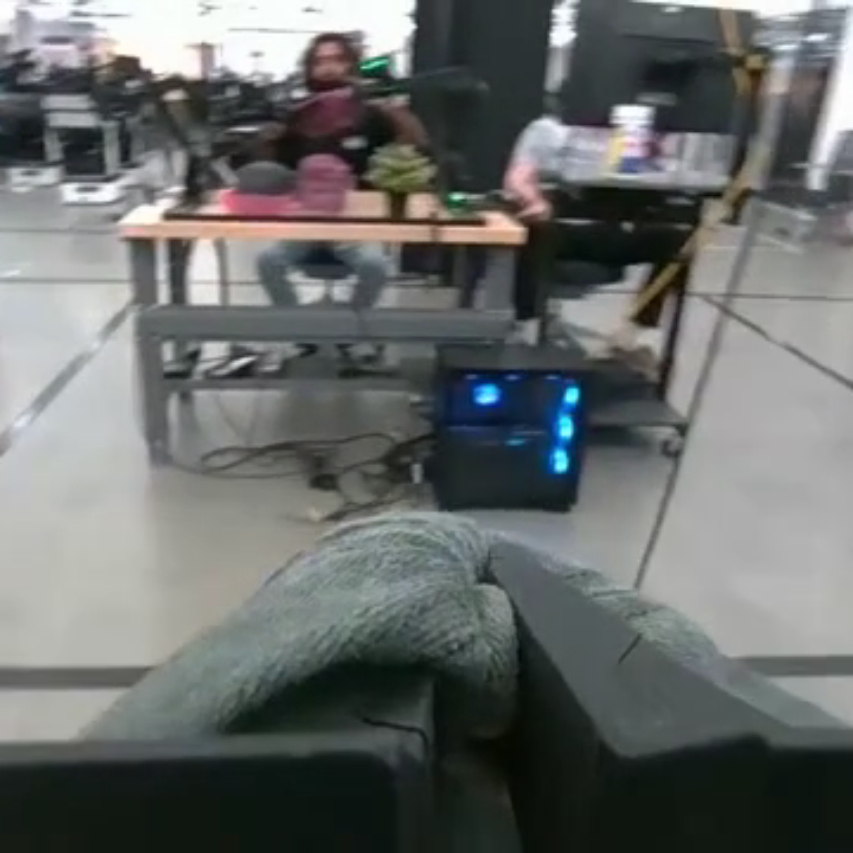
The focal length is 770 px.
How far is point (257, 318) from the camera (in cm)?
256.6
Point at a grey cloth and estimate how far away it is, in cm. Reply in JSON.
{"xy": [380, 600], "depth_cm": 7.3}
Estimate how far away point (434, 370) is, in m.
2.43
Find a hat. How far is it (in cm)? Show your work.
Position in the image: (259, 197)
Edge pixels: (233, 188), (294, 188)
Size in pixels = 294 - 233 = 61 px
Physical size ~ 19.5 cm
Distance from the camera = focal length * physical size / size in pixels = 770 * 19.5 / 61 = 246.1 cm
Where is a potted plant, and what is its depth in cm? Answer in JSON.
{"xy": [401, 174], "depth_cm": 237.7}
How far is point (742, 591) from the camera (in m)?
2.11
